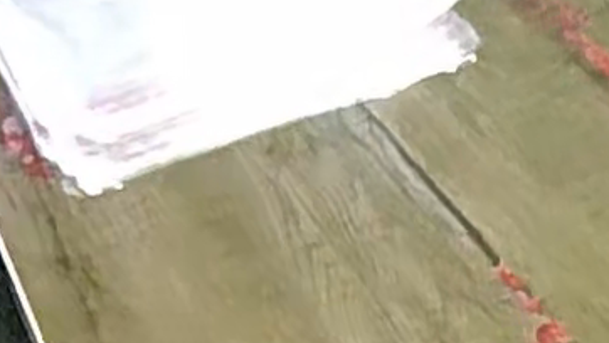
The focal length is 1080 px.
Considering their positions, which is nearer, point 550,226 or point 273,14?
point 550,226

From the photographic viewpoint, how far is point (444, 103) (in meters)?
0.616

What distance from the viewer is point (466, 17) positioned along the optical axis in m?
0.674

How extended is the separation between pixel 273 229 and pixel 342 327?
65mm

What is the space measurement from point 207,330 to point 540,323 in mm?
158

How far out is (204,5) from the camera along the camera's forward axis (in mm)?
688

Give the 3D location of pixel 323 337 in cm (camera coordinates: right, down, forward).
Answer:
(0.9, 7.7, 50.8)

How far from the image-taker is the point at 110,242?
537mm

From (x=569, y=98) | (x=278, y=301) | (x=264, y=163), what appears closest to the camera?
(x=278, y=301)

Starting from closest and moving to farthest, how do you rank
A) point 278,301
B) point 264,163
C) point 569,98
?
point 278,301 → point 264,163 → point 569,98

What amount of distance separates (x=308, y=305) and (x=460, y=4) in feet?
0.812

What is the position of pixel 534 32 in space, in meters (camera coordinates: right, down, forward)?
(0.146, -0.088, 0.682)

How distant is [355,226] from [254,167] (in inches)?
2.59

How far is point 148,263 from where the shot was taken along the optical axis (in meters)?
0.530

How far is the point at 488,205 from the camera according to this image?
0.574m

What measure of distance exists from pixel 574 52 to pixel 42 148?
324mm

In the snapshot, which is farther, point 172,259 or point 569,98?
point 569,98

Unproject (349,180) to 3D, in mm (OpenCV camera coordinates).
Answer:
(24, 5, 577)

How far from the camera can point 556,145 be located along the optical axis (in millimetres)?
614

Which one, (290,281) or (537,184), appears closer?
(290,281)

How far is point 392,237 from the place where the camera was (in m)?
0.554

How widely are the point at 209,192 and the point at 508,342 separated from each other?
16.8 centimetres

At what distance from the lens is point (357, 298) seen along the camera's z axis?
20.71 inches
